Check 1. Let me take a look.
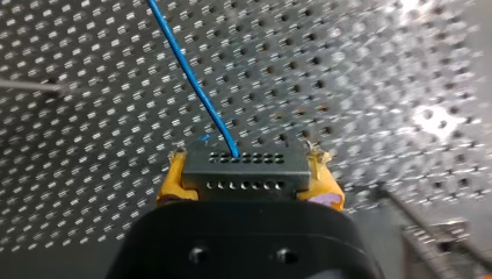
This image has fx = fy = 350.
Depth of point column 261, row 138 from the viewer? I'd say 32.5cm.
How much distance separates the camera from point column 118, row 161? Around 35.3cm.
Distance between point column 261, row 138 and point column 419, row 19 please About 16.6cm.
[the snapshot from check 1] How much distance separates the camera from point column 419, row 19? Roughly 29.1cm.
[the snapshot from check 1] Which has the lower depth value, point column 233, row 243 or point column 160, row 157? That's point column 233, row 243.
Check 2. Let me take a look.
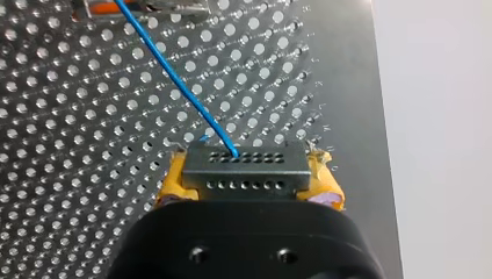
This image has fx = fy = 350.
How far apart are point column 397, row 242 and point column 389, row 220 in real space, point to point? ~2.9cm
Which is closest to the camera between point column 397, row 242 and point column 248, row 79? The closer one is point column 248, row 79.
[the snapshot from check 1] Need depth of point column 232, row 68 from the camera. Looks like 32.2cm.
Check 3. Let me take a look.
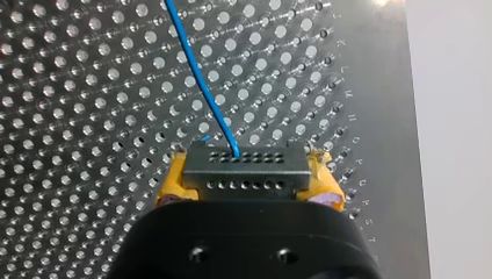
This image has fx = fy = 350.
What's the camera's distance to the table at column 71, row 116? I'd say 30.5cm.
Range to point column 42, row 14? I'd estimate 27.8cm.
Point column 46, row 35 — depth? It's about 28.4cm away.
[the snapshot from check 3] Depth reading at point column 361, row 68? Point column 361, row 68 sits about 29.9cm away.
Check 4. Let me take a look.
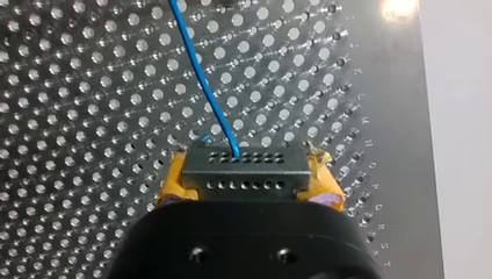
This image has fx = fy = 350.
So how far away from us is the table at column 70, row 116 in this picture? 31.0cm.
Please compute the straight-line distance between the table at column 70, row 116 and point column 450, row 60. I'd say 33.6cm.
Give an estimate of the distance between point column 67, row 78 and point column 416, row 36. I'd say 29.3cm.
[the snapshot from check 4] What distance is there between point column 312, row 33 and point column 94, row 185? Roughly 23.9cm in a straight line.
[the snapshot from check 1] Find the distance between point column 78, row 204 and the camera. Around 36.6cm.
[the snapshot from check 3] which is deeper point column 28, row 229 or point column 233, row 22 Point column 28, row 229 is deeper.
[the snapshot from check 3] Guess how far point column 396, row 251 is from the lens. Around 35.7cm.
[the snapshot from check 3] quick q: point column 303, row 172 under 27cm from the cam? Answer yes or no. yes
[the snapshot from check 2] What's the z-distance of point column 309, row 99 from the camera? About 32.7cm.
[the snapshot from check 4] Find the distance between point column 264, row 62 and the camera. Roughly 29.2cm.
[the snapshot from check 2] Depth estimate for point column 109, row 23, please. Estimated at 29.3cm.
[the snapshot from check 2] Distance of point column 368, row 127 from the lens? 33.4cm or so.
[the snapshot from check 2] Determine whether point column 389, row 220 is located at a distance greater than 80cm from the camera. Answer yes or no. no
